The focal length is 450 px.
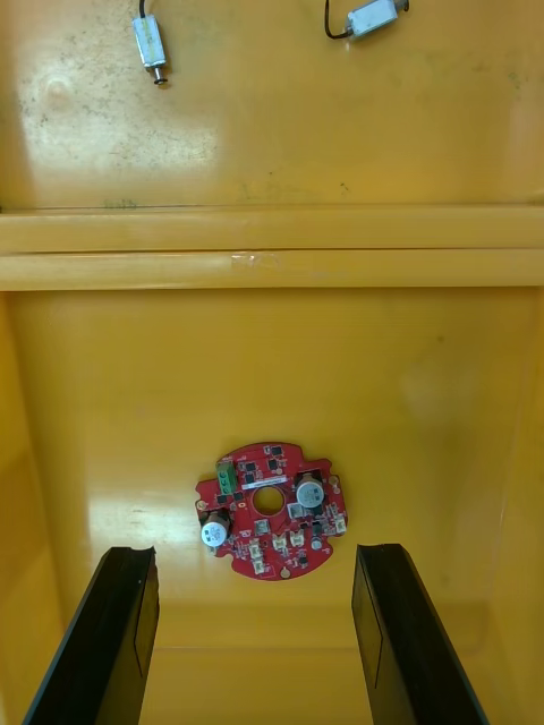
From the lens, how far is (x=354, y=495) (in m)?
0.283

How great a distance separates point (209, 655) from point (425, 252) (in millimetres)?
315

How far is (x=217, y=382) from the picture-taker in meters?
0.264

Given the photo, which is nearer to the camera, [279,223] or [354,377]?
[279,223]

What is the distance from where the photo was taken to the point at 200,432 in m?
0.273

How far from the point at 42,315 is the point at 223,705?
288mm

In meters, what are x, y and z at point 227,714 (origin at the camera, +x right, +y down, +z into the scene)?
(-0.023, 0.249, 0.302)

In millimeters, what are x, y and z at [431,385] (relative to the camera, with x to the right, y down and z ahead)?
(100, 20, 261)

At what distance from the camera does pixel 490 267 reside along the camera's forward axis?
0.180m

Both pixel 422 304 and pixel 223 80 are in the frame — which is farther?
pixel 422 304

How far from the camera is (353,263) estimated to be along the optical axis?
0.593ft

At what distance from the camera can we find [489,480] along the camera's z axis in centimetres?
27.8

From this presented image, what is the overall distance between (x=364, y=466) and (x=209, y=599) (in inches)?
5.79

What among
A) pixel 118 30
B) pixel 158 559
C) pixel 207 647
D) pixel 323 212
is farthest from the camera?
pixel 207 647

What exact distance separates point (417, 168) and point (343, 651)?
1.071ft

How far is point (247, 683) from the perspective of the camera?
311mm

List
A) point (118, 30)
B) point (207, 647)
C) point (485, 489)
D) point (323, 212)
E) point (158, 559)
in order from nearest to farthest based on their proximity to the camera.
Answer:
point (323, 212) → point (118, 30) → point (485, 489) → point (158, 559) → point (207, 647)

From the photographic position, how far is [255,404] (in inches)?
10.53

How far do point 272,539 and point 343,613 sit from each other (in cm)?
9.0

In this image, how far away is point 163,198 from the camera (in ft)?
0.779

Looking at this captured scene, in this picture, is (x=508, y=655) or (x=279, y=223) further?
(x=508, y=655)

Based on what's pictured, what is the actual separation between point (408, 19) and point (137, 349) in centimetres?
21.9

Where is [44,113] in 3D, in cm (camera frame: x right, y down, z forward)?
(-11.1, -12.3, 22.7)
